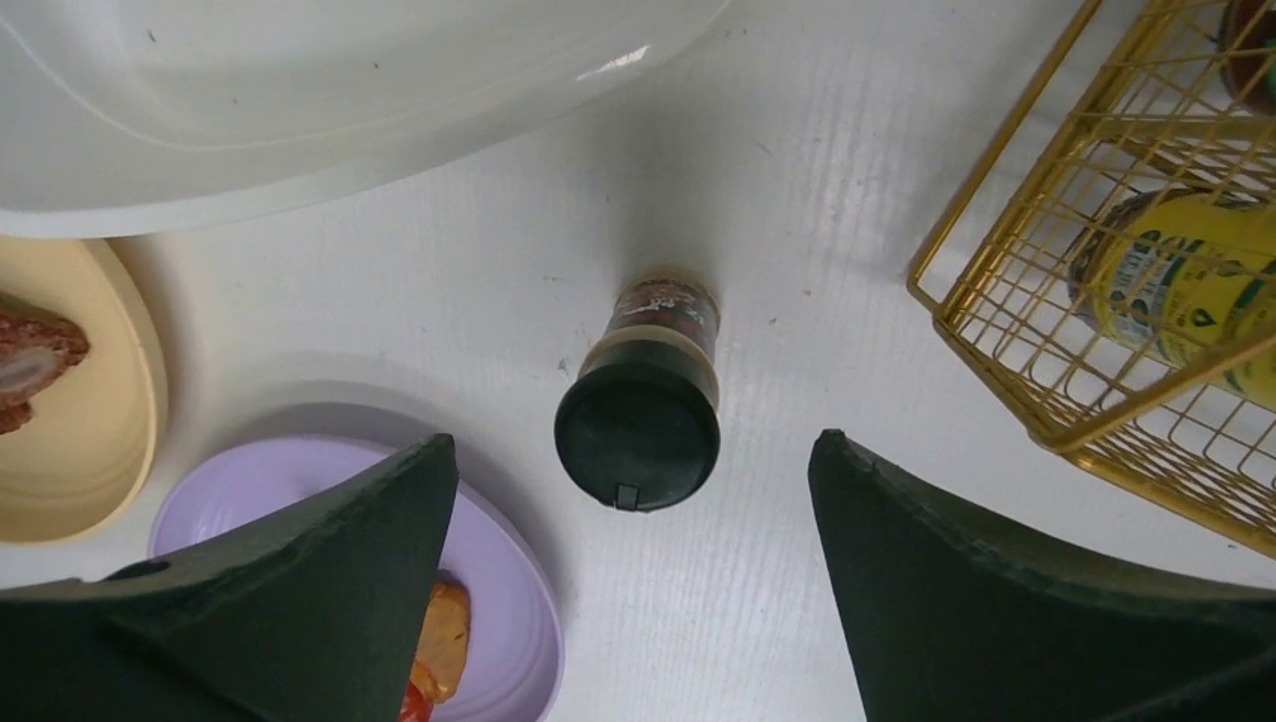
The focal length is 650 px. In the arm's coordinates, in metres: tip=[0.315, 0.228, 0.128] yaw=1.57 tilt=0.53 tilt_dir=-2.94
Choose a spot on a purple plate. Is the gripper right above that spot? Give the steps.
Purple plate: at (264, 474)
Going straight down, the gripper lands at: (637, 430)
Error right in the picture: about -0.182 m
Error up in the picture: about -0.078 m
Picture right, in the arm's axes = (cos(yaw), sin(yaw)) = (cos(1.57), sin(1.57)) = (0.001, 1.000)
Picture up, in the arm's axes = (-sin(yaw), cos(yaw)) = (-1.000, 0.001)
Move = error right * picture right + error up * picture up = -0.182 * (0.001, 1.000) + (-0.078) * (-1.000, 0.001) = (0.078, -0.182) m
Goal = tip + move = (0.315, 0.228) + (0.078, -0.182) = (0.393, 0.046) m
Distance to move = sqrt(0.078^2 + (-0.182)^2) = 0.198 m
Lined up (within 0.02 m)? 0.198 >= 0.02, so no
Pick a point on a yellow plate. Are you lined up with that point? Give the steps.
Yellow plate: at (77, 458)
Going straight down, the gripper lands at: (637, 430)
Error right in the picture: about -0.283 m
Error up in the picture: about -0.079 m
Picture right, in the arm's axes = (cos(yaw), sin(yaw)) = (cos(1.57), sin(1.57)) = (0.001, 1.000)
Picture up, in the arm's axes = (-sin(yaw), cos(yaw)) = (-1.000, 0.001)
Move = error right * picture right + error up * picture up = -0.283 * (0.001, 1.000) + (-0.079) * (-1.000, 0.001) = (0.079, -0.283) m
Goal = tip + move = (0.315, 0.228) + (0.079, -0.283) = (0.394, -0.055) m
Distance to move = sqrt(0.079^2 + (-0.283)^2) = 0.294 m
Lined up (within 0.02 m)? 0.294 >= 0.02, so no
